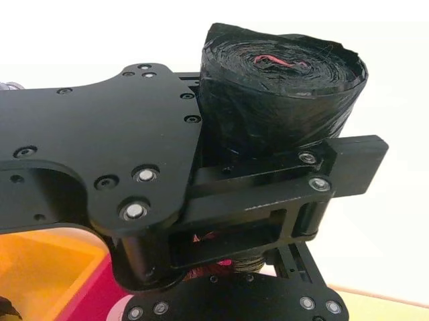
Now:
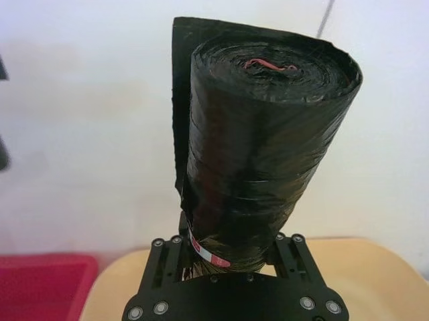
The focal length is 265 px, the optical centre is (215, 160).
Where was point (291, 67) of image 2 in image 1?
on the gripper
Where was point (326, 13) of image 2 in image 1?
out of view
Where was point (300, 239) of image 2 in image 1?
on the gripper
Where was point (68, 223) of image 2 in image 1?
hidden
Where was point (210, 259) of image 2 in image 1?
moved
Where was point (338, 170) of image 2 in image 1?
out of view
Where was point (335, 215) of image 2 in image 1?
out of view
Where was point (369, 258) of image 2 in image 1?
out of view
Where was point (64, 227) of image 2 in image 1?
hidden
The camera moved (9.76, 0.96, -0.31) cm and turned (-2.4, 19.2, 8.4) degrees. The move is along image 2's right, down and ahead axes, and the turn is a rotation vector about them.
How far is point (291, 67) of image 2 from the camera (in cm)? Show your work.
Same point in image 1: it moves with the camera, so can't triangulate
Depth ~ 8.2 cm
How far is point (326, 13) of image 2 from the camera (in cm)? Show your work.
Same point in image 1: out of view, so can't triangulate
Depth ~ 20.7 cm
